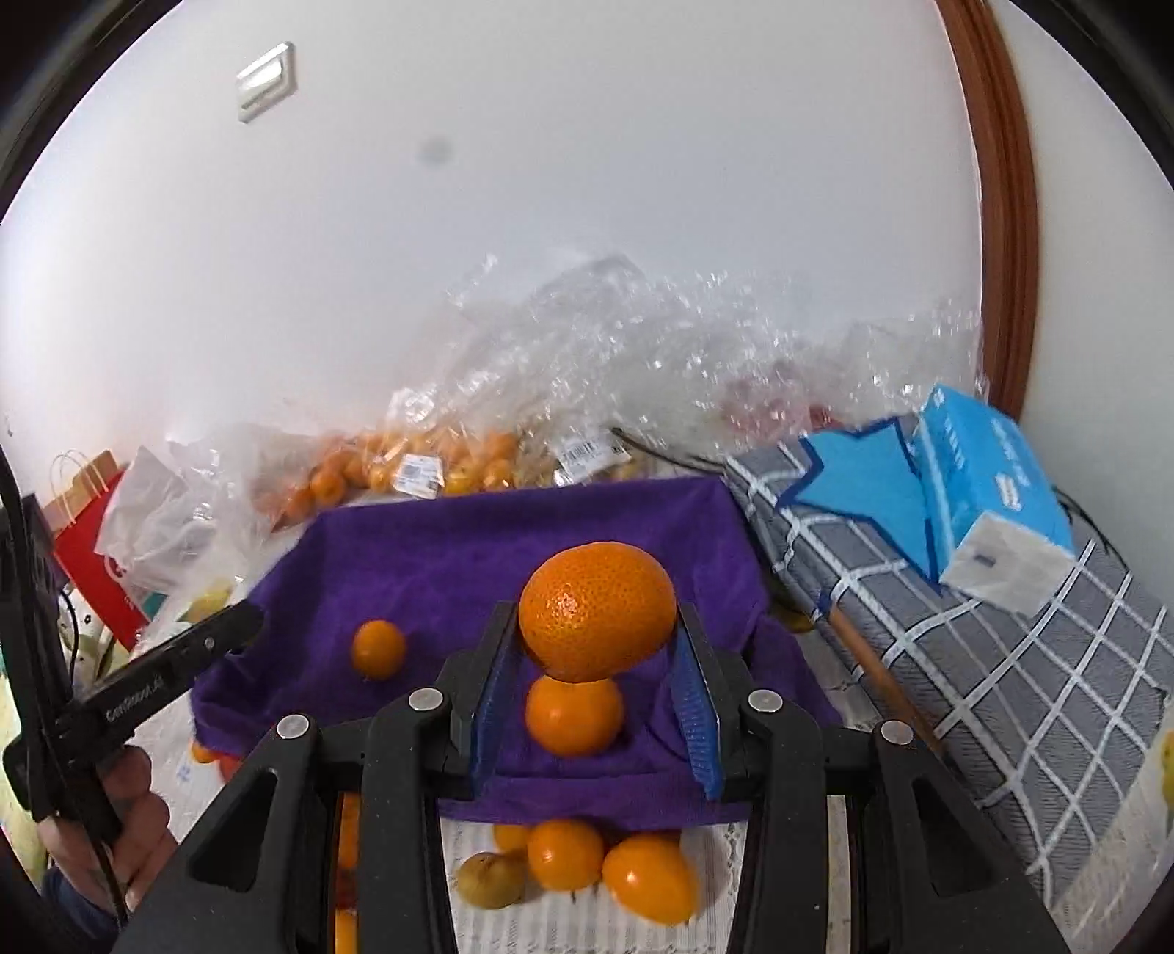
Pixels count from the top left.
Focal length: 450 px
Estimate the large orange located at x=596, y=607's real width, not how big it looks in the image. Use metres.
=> Approx. 0.039 m
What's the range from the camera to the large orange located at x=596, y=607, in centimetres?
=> Approx. 10.2 cm
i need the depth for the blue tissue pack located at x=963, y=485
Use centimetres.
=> Approx. 18.8 cm
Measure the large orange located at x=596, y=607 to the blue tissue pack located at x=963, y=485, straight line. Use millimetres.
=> Approx. 222 mm
